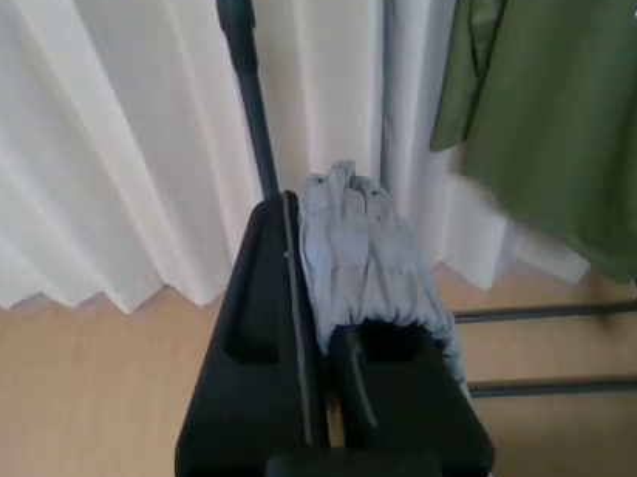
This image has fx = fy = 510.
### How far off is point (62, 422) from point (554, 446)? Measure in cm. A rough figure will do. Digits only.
100

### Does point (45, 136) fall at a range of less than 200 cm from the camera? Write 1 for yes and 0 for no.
1

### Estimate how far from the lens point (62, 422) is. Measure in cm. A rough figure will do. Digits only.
108

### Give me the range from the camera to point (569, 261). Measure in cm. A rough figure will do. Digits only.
107

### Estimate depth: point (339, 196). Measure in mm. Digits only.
98

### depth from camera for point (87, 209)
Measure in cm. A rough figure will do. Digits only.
94

